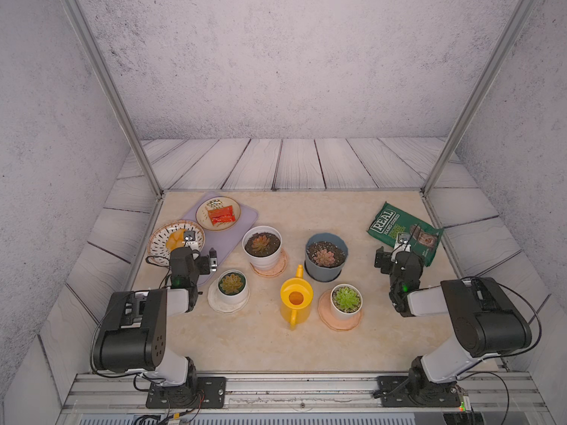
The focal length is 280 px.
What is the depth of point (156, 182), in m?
1.23
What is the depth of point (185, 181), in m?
1.24
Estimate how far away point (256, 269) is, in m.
0.98
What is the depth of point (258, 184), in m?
1.25
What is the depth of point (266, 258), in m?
0.89
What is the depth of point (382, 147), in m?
1.11
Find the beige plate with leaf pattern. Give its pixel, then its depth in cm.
(218, 213), 112.1 cm
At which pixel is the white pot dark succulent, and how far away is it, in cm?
(262, 244), 92.9 cm
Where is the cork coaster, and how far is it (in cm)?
(281, 266), 99.0 cm
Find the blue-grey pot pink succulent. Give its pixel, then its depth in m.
(326, 253), 0.908 m
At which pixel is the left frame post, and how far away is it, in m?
(115, 90), 0.919 m
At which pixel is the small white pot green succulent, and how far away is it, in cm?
(346, 300), 79.9 cm
